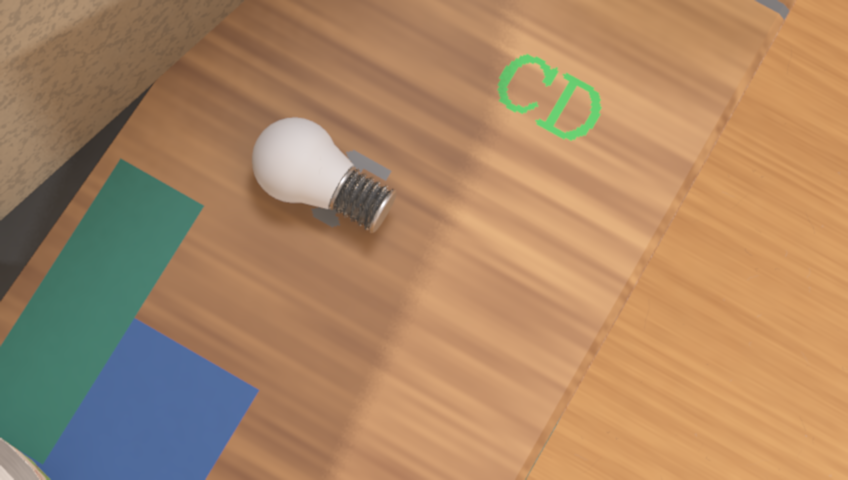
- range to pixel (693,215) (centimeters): 132.9
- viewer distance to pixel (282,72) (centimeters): 47.9
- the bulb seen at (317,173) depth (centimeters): 45.5
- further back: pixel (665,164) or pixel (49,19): pixel (665,164)
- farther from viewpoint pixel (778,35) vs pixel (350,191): pixel (778,35)
